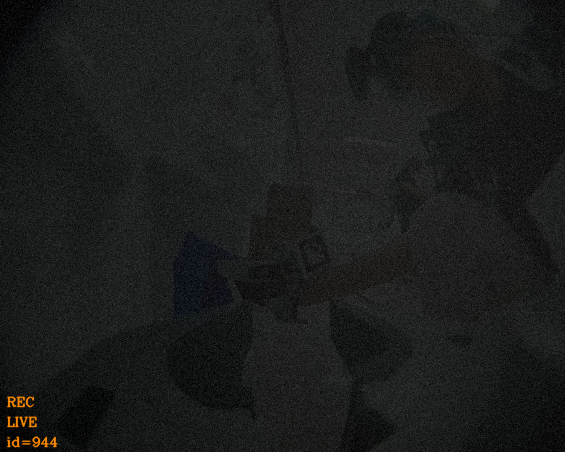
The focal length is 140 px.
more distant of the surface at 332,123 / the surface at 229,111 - the surface at 332,123
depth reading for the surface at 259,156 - 35.7 centimetres
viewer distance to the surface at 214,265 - 21.3 centimetres
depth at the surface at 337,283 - 23.2 centimetres
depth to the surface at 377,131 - 205.2 centimetres
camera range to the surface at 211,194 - 19.3 centimetres
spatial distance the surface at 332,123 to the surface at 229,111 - 275.2 centimetres
